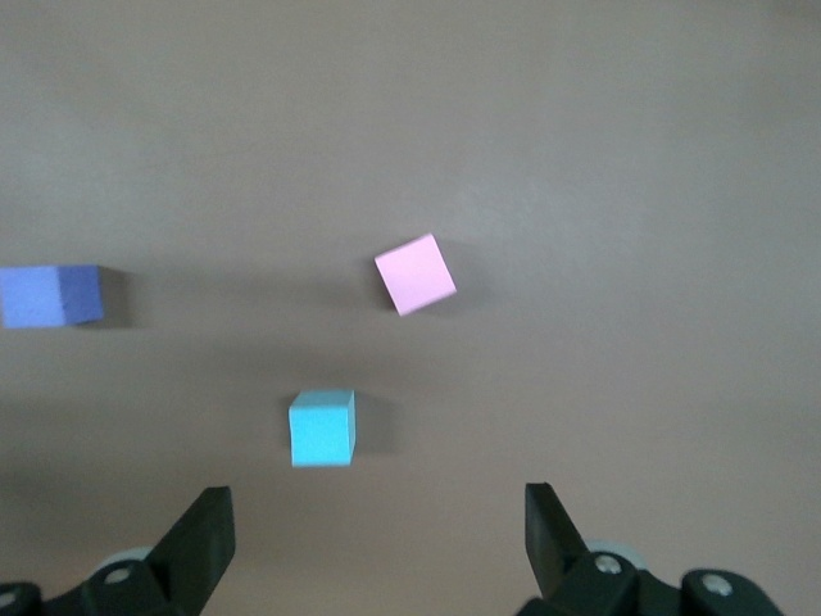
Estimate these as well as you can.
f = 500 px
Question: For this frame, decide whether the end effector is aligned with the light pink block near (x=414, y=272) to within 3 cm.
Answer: nope

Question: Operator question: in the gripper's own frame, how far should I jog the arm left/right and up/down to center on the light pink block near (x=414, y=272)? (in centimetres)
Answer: The sideways and vertical offset from the gripper's axis to the light pink block near (x=414, y=272) is 1.5 cm right and 5.8 cm up.

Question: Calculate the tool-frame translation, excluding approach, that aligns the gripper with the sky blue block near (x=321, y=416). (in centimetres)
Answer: In gripper coordinates, pointing the fingers straight at the sky blue block near (x=321, y=416) calls for a shift of 7.8 cm left and 8.3 cm down.

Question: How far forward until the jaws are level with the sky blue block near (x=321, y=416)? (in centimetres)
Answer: The along-axis distance from the fingertips to the sky blue block near (x=321, y=416) works out to 32.1 cm.

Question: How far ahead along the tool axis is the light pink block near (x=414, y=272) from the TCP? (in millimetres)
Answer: The axial distance from the jaws to the light pink block near (x=414, y=272) is 330 mm.

